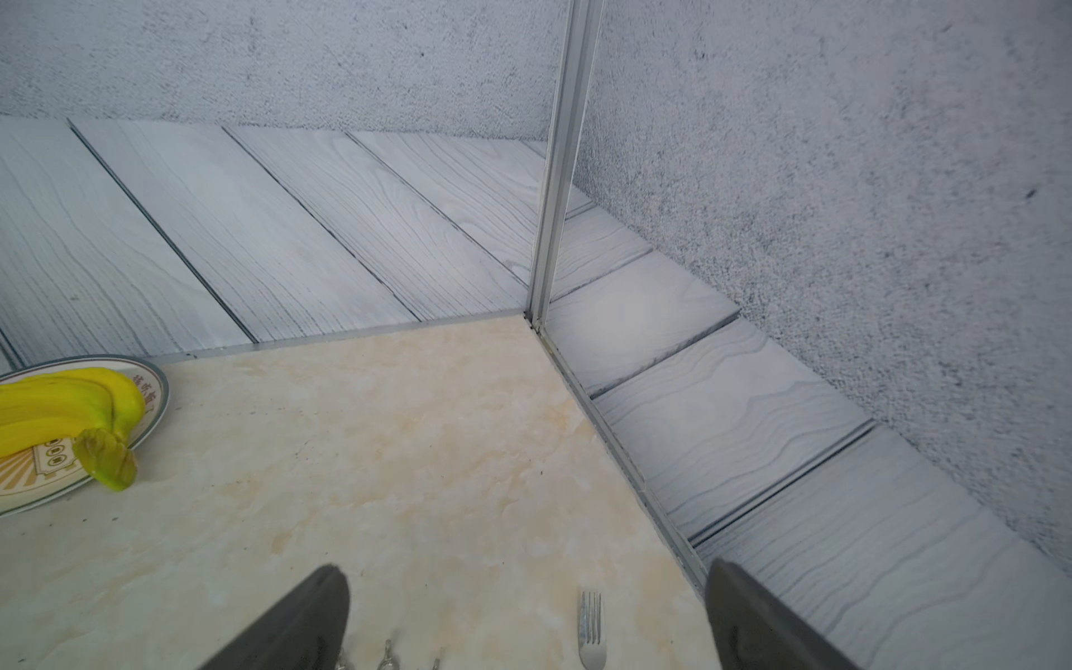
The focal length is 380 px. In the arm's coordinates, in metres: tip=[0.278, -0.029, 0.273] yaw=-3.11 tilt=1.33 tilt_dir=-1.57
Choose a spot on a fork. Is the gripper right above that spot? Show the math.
Fork: pixel (589, 603)
Going straight down, the gripper lands: below the picture
Offset right in the picture ≈ 0.082 m
Offset up in the picture ≈ 0.079 m
Picture right, in the arm's axes = (cos(yaw), sin(yaw)) = (cos(-3.11), sin(-3.11)) = (-1.000, -0.032)
Picture up, in the arm's axes = (-sin(yaw), cos(yaw)) = (0.032, -1.000)
Move = offset right · picture right + offset up · picture up = 0.082 · (-1.000, -0.032) + 0.079 · (0.032, -1.000) = (-0.079, -0.082) m
Target = tip + move = (0.278, -0.029) + (-0.079, -0.082) = (0.199, -0.111) m
Distance to move = √((-0.079)² + (-0.082)²) = 0.114 m
Lined up (within 0.02 m)? 0.114 ≥ 0.02, so no
